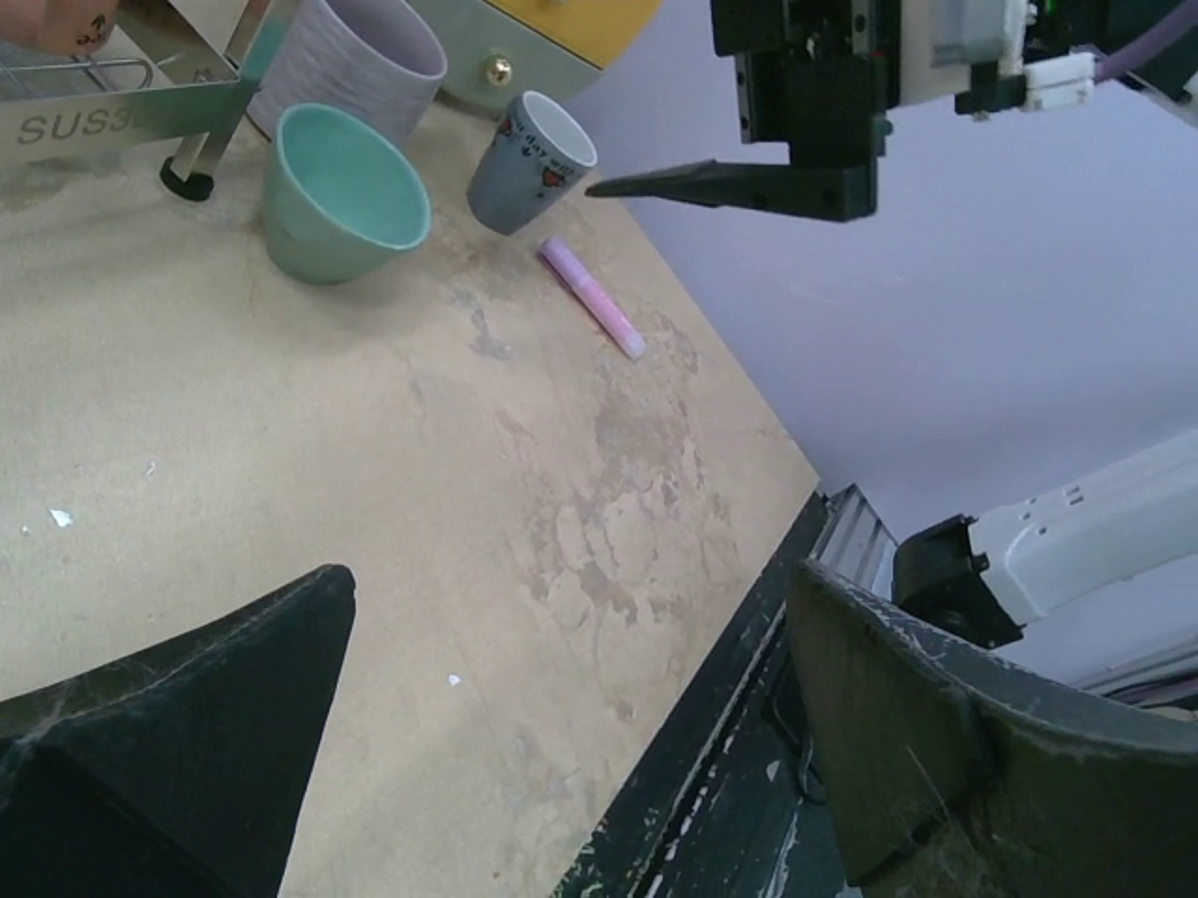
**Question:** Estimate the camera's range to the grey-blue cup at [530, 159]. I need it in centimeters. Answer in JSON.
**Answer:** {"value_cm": 50.3}

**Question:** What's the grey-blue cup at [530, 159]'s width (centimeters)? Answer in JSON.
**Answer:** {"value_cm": 6.0}

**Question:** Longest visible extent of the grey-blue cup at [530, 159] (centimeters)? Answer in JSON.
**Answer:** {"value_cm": 10.2}

